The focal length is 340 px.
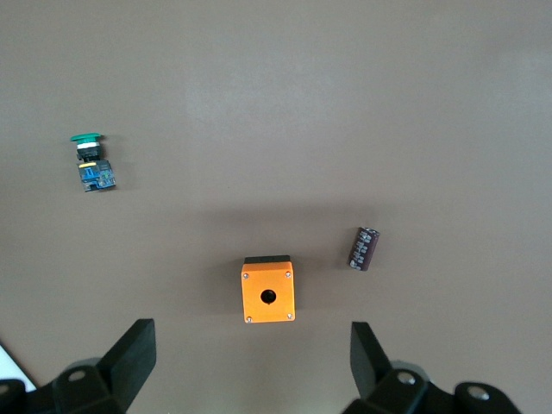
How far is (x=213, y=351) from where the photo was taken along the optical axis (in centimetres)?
55.3

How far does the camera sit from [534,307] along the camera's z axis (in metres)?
0.552

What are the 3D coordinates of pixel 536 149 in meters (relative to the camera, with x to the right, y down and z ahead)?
(0.389, -0.089, 0.499)

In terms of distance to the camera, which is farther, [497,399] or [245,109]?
[245,109]

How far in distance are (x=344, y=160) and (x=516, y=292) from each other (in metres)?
0.365

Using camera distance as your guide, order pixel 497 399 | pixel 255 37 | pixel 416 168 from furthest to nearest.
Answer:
pixel 416 168
pixel 255 37
pixel 497 399

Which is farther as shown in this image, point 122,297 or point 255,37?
point 122,297

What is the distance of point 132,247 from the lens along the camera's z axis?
0.513 meters

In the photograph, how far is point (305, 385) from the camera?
0.571 metres

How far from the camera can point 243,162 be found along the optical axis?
49.1cm

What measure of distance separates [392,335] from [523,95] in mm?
420

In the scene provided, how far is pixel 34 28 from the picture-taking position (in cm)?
44.8

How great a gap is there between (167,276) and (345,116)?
1.195 feet

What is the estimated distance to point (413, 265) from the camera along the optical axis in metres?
0.531

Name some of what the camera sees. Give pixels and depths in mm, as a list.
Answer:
- button [87, 155]: 457 mm
- dark cylinder [364, 248]: 496 mm
- orange box [267, 291]: 483 mm

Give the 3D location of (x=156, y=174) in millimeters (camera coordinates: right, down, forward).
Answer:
(-180, -50, 492)

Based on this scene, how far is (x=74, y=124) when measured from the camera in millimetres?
474

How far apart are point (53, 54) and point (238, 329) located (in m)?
0.486
